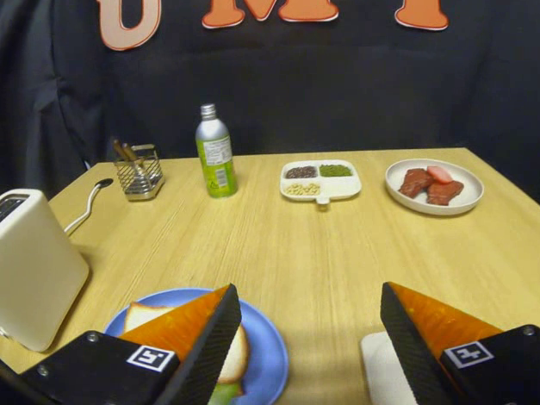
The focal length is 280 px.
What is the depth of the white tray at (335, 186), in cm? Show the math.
Actual span: about 16.5 cm
Edges: (279, 184), (359, 180)
Apparent span = sqrt((359 - 279)^2 + (184 - 180)^2) = 80 px
Depth = focal length * actual span / apparent span = 280 * 16.5 / 80 = 57.8 cm
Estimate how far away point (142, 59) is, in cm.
68.6
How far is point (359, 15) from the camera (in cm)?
61.0
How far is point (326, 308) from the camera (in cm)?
29.7
